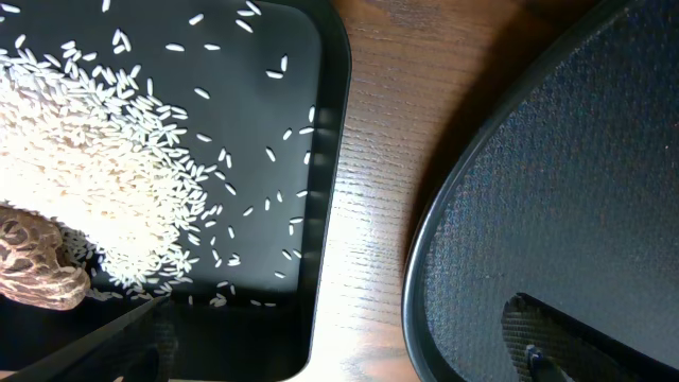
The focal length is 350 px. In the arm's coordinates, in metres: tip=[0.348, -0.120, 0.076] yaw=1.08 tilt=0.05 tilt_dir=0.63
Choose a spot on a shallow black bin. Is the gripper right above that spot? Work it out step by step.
Shallow black bin: pixel (244, 341)
Going straight down, the gripper lands at: (333, 198)
Offset right in the picture ≈ -0.050 m
Offset up in the picture ≈ -0.090 m
Picture right, in the arm's axes = (cos(yaw), sin(yaw)) = (cos(1.08), sin(1.08)) = (0.471, 0.882)
Picture up, in the arm's axes = (-sin(yaw), cos(yaw)) = (-0.882, 0.471)
Move = offset right × picture right + offset up × picture up = -0.050 × (0.471, 0.882) + (-0.090) × (-0.882, 0.471) = (0.056, -0.086) m
New position = tip + move = (0.348, -0.120) + (0.056, -0.086) = (0.404, -0.206) m
Length of the move = √(0.056² + (-0.086)²) = 0.103 m
Lined up (within 0.02 m)? 0.103 ≥ 0.02, so no
